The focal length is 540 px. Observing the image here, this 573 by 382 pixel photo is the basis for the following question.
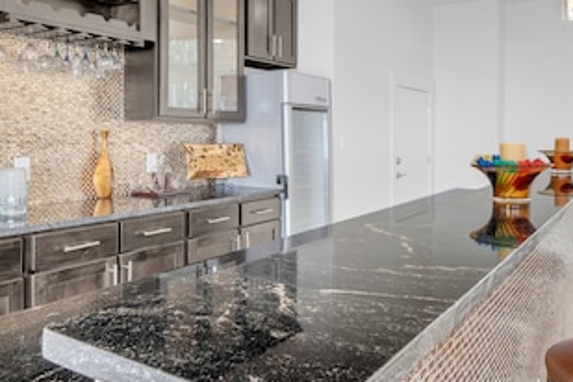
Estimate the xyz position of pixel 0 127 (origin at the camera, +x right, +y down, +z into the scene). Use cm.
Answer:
(-143, -34, 285)

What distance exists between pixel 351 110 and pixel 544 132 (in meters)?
2.55

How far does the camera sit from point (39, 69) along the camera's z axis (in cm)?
299

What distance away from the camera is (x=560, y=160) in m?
2.77

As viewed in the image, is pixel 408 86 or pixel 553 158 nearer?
pixel 553 158

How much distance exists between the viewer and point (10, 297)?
230 centimetres

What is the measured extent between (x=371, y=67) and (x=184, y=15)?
190cm

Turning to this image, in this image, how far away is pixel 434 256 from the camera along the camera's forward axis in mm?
1086

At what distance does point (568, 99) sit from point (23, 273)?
522 centimetres

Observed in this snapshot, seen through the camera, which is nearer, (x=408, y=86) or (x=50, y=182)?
(x=50, y=182)

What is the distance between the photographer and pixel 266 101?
12.2 ft

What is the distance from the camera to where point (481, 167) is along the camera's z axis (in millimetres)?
1951

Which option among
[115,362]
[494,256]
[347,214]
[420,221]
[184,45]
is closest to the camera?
[115,362]

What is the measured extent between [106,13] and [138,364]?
3.01 meters

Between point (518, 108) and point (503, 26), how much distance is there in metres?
0.92

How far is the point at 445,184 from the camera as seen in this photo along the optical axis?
592 cm

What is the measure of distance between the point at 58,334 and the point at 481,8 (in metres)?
5.80

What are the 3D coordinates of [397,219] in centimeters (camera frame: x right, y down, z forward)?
(34, 8, 160)

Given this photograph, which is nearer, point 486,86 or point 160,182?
point 160,182

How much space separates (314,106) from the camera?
12.6 ft

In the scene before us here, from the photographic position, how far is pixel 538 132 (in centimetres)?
559

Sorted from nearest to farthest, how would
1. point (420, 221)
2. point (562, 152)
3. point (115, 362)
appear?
point (115, 362), point (420, 221), point (562, 152)

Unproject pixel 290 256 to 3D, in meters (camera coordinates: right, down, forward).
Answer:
(0.01, 0.13, 1.08)
